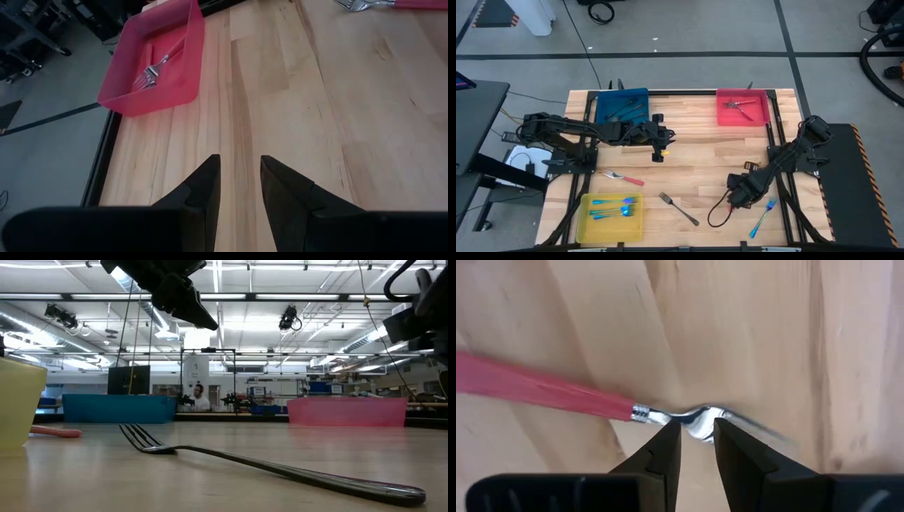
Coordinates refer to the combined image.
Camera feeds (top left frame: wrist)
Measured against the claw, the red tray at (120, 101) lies left.
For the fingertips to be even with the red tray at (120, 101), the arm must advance 30.0 centimetres.
